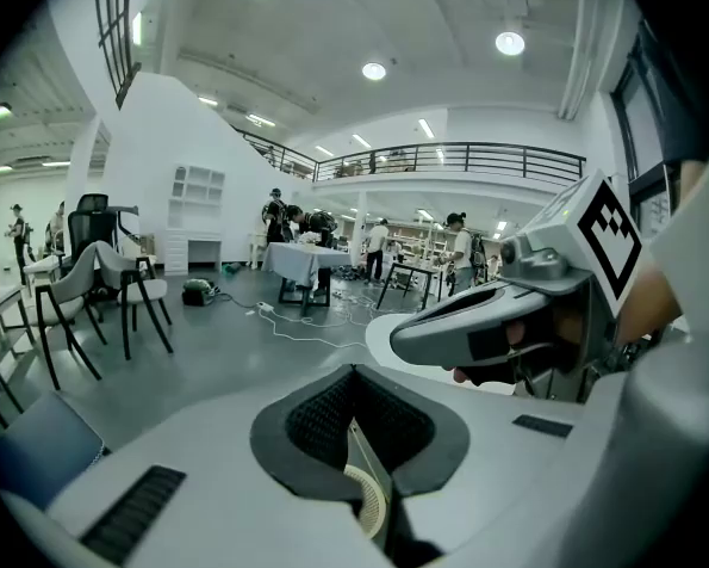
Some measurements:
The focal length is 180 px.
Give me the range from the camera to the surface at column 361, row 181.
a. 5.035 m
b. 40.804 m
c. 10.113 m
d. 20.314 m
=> a.
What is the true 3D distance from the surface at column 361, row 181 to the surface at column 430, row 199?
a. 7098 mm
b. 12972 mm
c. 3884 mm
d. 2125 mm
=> d.
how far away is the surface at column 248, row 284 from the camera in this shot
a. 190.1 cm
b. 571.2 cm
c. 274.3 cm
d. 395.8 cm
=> c.
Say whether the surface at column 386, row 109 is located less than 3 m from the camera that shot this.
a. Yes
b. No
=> b.
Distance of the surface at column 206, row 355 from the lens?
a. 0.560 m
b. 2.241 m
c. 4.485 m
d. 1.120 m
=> d.
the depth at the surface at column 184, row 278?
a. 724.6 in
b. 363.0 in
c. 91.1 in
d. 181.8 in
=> c.
